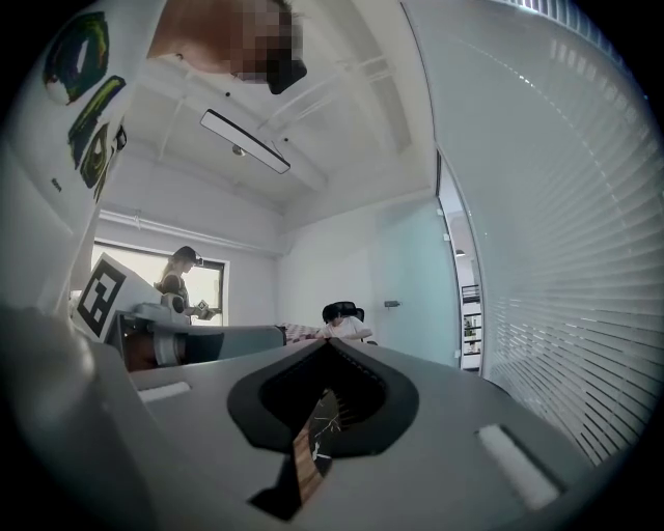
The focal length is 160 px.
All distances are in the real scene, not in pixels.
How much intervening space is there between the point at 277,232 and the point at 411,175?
111.74 inches

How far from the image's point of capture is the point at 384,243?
2.151 metres

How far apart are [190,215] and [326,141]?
98.79 inches

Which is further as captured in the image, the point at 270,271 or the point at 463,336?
the point at 270,271

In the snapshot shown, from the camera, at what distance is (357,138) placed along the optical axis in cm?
214.7

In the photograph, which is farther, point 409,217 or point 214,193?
point 214,193

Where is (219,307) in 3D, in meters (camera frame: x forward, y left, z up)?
(2.478, 2.106, -0.825)

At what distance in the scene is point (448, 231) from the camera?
1.723 metres

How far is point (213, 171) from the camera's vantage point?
220.9 centimetres

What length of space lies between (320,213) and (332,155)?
108.6 cm

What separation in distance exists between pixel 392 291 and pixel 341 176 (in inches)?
89.83

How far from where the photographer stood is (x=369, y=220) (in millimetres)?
2328

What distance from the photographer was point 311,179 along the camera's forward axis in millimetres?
2619

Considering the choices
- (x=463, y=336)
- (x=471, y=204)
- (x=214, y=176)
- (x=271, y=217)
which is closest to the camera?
(x=471, y=204)

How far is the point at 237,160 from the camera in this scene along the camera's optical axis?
83.79 inches

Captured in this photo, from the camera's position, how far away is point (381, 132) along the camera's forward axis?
1.948 m

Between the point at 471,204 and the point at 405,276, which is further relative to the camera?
the point at 405,276

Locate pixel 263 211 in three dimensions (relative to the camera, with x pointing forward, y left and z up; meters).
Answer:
(3.125, 1.511, 1.123)

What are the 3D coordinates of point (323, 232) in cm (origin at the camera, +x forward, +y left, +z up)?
(277.9, 17.9, 54.5)

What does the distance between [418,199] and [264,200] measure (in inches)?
118.84

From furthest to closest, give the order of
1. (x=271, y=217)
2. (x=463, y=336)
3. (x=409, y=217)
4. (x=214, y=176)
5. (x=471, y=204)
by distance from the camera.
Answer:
(x=271, y=217) → (x=214, y=176) → (x=409, y=217) → (x=463, y=336) → (x=471, y=204)

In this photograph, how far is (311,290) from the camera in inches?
106.31

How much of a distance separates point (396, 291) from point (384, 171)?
6.420 feet
